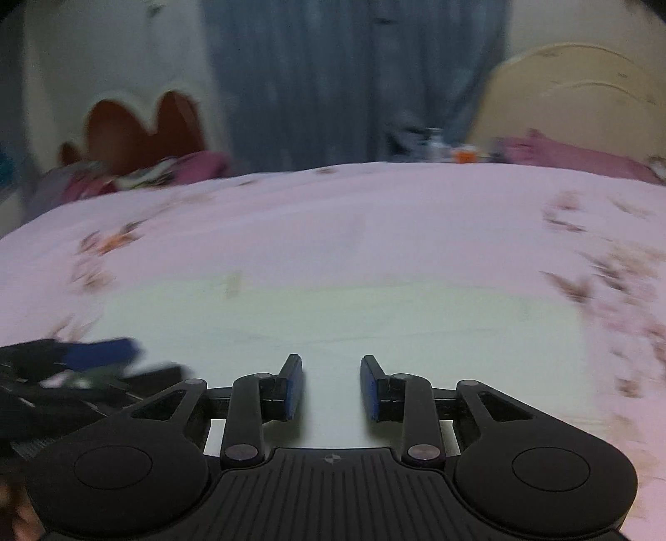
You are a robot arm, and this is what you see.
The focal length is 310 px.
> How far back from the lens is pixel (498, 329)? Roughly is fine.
7 inches
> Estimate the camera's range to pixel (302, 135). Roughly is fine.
52 inches
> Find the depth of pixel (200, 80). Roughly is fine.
47 inches
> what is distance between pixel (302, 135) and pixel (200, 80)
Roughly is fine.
25 inches
